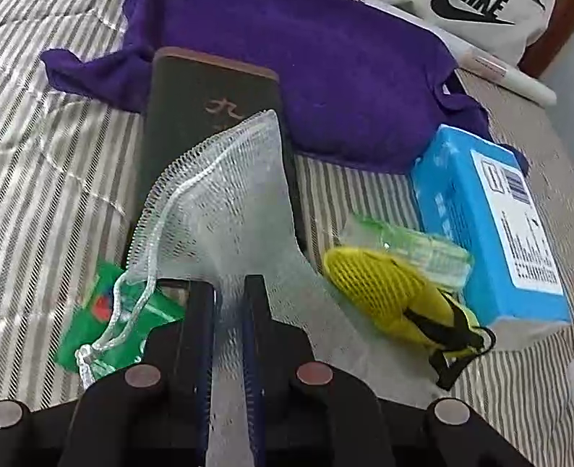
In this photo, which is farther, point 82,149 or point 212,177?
point 82,149

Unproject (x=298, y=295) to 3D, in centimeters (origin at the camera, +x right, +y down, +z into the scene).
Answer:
(0.4, 2.1, 15.1)

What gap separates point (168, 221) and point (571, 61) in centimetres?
86.4

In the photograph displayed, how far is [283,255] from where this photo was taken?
0.151 metres

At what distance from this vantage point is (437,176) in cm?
32.2

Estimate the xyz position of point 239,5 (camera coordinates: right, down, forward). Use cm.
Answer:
(-4.2, -22.1, 39.0)

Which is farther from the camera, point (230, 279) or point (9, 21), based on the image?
point (9, 21)

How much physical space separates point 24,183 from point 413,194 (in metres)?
0.286

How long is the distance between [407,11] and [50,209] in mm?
484

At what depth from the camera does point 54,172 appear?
9.10 inches

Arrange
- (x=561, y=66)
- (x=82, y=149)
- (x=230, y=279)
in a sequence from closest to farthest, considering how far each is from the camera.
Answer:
1. (x=230, y=279)
2. (x=82, y=149)
3. (x=561, y=66)

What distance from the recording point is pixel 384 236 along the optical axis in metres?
0.257

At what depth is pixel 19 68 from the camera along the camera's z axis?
0.256m

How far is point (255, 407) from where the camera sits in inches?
3.13

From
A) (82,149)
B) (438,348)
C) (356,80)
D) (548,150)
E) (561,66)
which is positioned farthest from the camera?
(561,66)

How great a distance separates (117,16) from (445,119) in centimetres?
33.4

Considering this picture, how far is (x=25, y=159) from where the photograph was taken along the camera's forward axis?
22.6 centimetres

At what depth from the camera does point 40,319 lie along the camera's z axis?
0.189m

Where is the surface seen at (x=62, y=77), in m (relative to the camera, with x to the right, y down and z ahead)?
(-0.147, -0.101, 0.253)

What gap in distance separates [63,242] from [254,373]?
0.169 m

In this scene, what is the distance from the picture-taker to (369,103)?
38.6 cm

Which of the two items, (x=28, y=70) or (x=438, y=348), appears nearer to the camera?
(x=438, y=348)

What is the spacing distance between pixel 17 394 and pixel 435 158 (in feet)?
1.024
